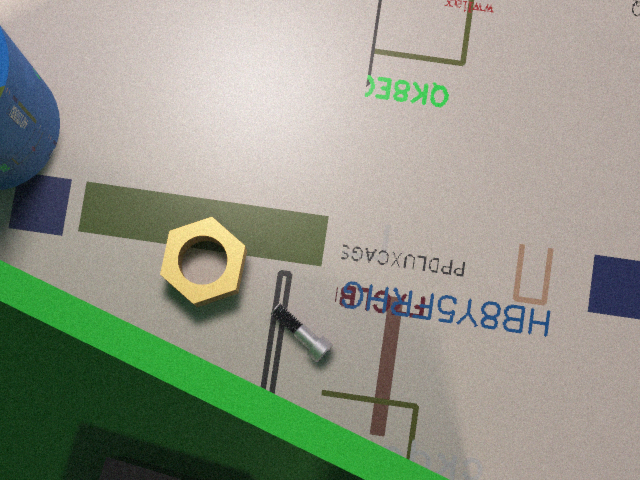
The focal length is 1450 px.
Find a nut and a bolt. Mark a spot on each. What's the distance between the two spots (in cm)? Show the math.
Nut: pixel (192, 237), depth ~ 72.0 cm
Bolt: pixel (303, 333), depth ~ 72.4 cm
Offset in the image plane ~ 7.3 cm
Depth offset = 72.4 - 72.0 = 0.4 cm
Total distance = sqrt(offset in the image plane**2 + depth offset**2) = sqrt(7.3**2 + 0.4**2) = 7.3 cm
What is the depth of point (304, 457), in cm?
72.3
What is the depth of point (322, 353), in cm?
72.0
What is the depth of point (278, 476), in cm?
72.1
